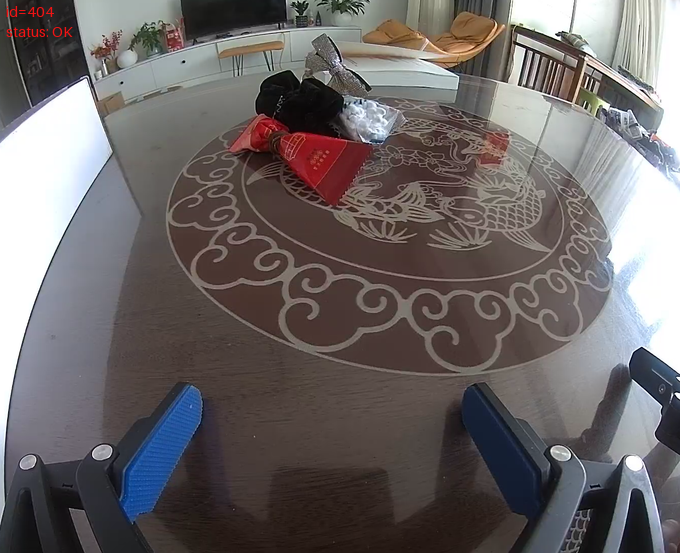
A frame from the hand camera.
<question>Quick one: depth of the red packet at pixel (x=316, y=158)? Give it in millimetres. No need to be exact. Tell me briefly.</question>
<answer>About 191mm.</answer>
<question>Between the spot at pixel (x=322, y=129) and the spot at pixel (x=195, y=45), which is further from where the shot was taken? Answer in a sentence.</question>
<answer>The spot at pixel (x=195, y=45) is the farther one.</answer>
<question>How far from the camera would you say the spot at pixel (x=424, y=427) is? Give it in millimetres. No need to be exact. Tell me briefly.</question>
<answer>About 108mm from the camera.</answer>
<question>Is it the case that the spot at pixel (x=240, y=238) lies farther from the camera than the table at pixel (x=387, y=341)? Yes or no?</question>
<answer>Yes.</answer>
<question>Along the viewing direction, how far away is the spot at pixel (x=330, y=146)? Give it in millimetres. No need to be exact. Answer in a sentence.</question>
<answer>That's 189mm.</answer>
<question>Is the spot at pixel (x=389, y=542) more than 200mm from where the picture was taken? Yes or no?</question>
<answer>No.</answer>
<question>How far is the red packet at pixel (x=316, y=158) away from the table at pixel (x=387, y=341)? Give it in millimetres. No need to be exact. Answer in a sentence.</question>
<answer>The distance is about 125mm.</answer>
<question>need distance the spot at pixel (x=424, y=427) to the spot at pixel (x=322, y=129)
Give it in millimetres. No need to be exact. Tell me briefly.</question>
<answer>219mm</answer>
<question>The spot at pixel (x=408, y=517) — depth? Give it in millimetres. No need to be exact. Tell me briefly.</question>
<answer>85mm.</answer>
